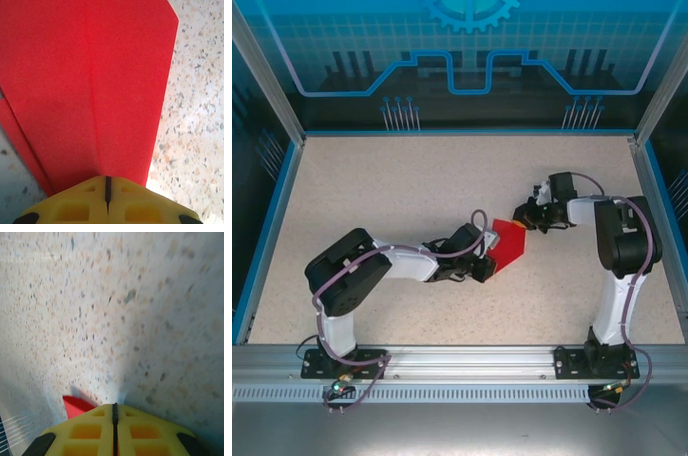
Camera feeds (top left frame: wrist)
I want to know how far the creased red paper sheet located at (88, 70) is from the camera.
10cm.
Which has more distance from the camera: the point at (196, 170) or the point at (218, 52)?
The point at (218, 52).
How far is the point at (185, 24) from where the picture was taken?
13cm.
